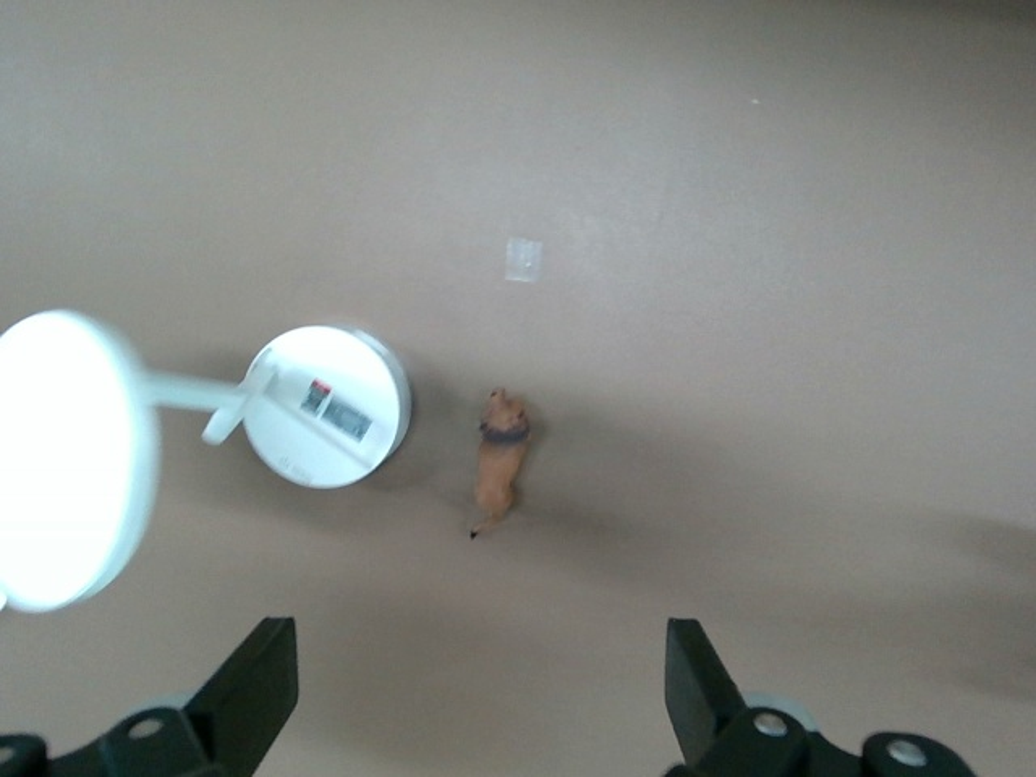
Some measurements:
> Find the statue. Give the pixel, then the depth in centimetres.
x=499, y=465, 42.5 cm
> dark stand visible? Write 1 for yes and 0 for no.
0
